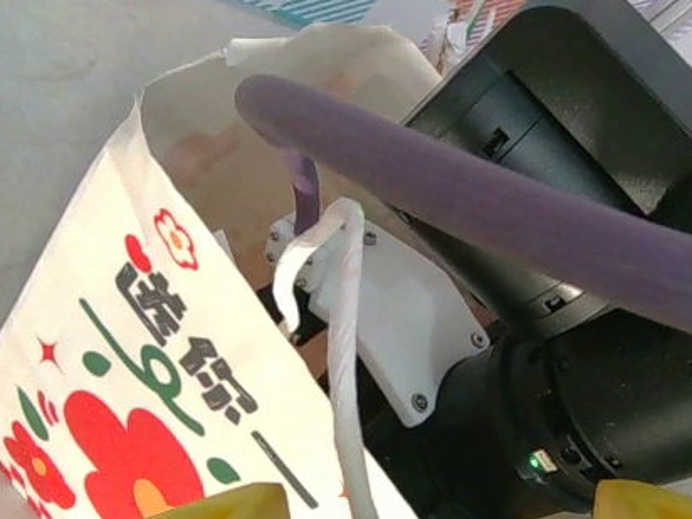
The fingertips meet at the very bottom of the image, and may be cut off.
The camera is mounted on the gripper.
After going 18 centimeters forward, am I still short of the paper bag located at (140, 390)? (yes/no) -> no
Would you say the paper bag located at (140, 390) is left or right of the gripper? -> left
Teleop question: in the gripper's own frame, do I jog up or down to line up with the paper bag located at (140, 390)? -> down
